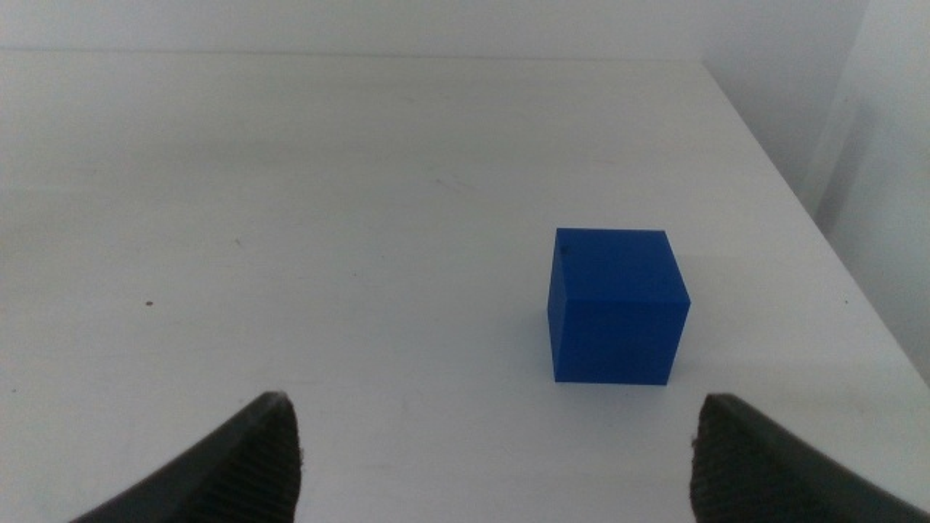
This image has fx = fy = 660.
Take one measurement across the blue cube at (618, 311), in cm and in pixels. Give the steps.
True span ≈ 7.0 cm
Opposite edges: (617, 382), (620, 230)
Span in the image = √((620 - 617)² + (382 - 230)²) = 152 px
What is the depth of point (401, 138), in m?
0.485
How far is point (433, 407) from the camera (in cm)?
29.3
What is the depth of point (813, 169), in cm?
66.4
